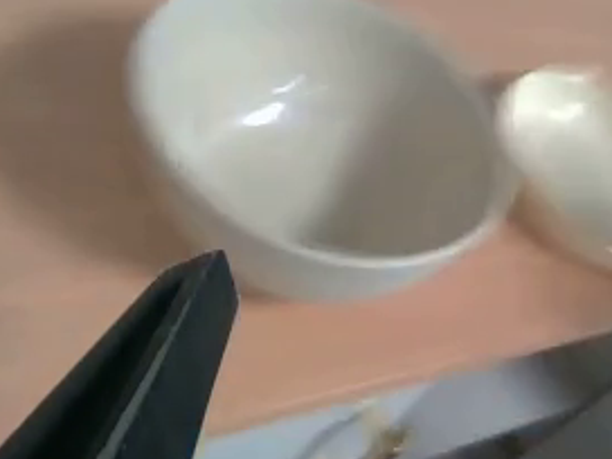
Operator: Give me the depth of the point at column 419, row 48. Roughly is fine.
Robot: 0.31m
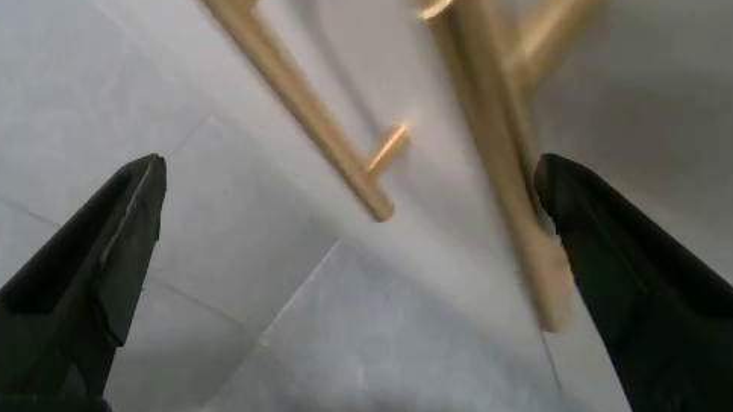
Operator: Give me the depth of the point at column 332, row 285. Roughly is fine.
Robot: 0.86m
